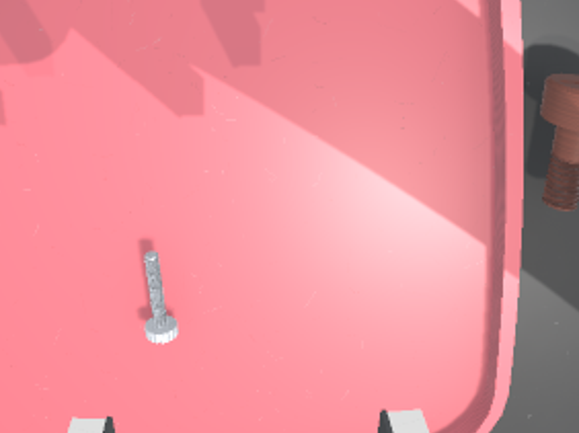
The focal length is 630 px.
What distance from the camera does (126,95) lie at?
0.22 m

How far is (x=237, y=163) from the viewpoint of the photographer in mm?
238

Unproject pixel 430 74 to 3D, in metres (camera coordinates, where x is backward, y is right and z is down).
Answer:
(-0.228, 0.053, -0.053)

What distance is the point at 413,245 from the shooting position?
0.26 metres

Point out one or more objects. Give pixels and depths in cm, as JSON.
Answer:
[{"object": "tray", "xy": [185, 126], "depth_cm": 23.0}, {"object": "bolt", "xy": [161, 321], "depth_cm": 25.8}]

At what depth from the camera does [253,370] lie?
287 mm

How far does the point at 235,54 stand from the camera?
0.22 meters

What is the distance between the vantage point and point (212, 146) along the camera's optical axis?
0.23m

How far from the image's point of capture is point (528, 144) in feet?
0.81

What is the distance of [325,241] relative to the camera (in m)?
0.26
